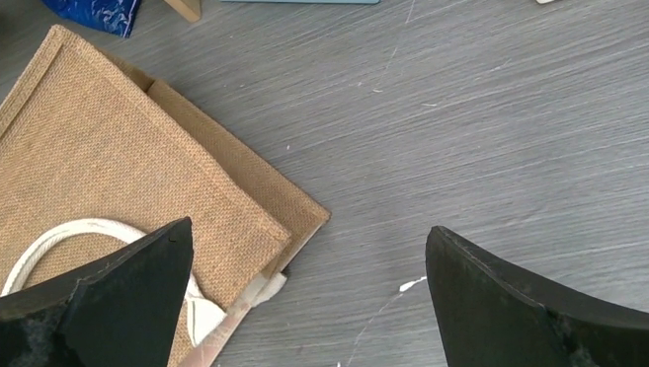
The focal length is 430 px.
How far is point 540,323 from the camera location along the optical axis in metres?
0.074

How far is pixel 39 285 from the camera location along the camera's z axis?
86 mm

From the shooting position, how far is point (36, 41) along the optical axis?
1.942 ft

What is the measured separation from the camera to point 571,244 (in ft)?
0.985

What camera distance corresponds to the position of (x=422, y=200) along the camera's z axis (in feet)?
1.131

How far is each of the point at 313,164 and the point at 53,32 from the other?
242 mm

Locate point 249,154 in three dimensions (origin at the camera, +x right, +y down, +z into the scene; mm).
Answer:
(-72, -28, 405)

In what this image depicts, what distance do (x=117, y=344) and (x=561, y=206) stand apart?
0.305m

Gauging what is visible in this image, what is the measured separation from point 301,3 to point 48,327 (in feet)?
1.378

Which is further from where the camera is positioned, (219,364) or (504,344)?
(219,364)

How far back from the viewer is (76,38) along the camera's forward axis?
1.146 ft

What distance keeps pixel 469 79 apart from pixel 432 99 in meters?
0.033

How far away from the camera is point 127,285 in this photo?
98 mm

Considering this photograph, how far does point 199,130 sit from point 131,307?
34.3 centimetres

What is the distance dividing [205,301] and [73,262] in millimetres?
122

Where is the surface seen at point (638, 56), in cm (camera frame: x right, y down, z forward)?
(22.6, -9.1, 31.2)

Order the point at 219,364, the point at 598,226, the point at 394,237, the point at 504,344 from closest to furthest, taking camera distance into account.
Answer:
the point at 504,344 < the point at 598,226 < the point at 394,237 < the point at 219,364

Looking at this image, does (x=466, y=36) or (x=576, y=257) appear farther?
(x=466, y=36)

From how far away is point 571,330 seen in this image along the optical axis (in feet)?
0.216

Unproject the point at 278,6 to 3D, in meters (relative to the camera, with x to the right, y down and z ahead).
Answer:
(-0.049, -0.185, 0.444)

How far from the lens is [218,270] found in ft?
1.006

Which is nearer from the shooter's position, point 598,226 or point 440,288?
point 440,288

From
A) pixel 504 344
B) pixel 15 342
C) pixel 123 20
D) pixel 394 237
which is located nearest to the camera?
pixel 15 342
